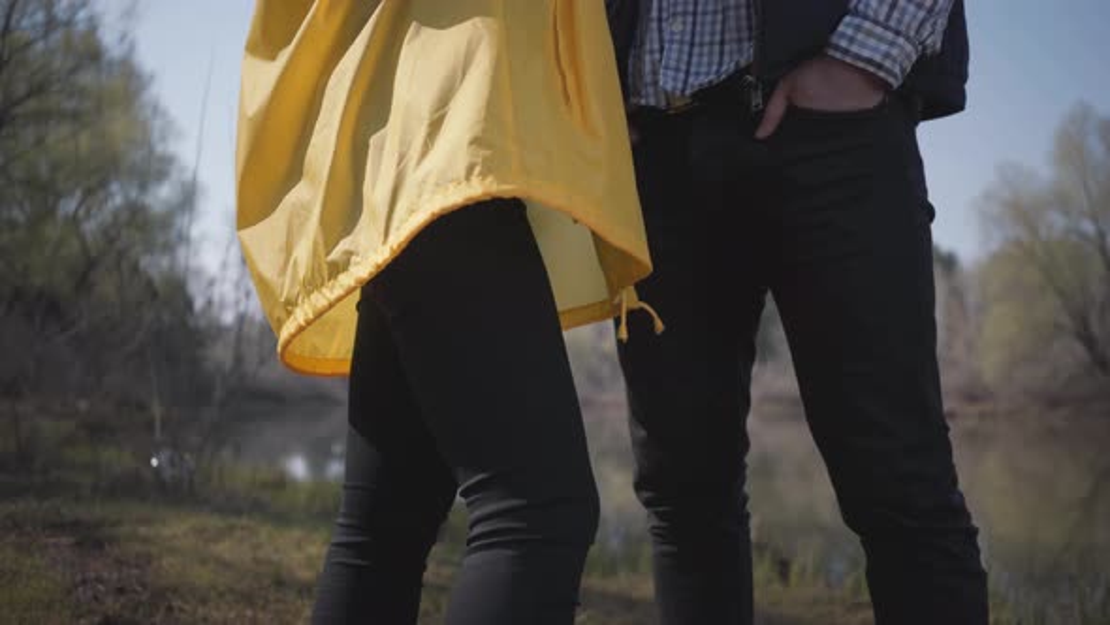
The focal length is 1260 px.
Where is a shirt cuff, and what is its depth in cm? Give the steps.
Location: (873, 48)
Edges: (834, 32), (911, 64)
Apparent size = sqrt((911 - 834)^2 + (64 - 32)^2) = 83 px
True size ≈ 10.2 cm
Depth = focal length * true size / apparent size = 1260 * 10.2 / 83 = 154.8 cm
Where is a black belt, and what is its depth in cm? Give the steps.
Location: (721, 95)
Edges: (642, 110), (774, 87)
Apparent size = sqrt((774 - 642)^2 + (110 - 87)^2) = 134 px
True size ≈ 17.5 cm
Depth = focal length * true size / apparent size = 1260 * 17.5 / 134 = 164.6 cm
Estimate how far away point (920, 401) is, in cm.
157.7
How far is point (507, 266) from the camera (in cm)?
131.4
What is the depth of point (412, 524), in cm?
145.9
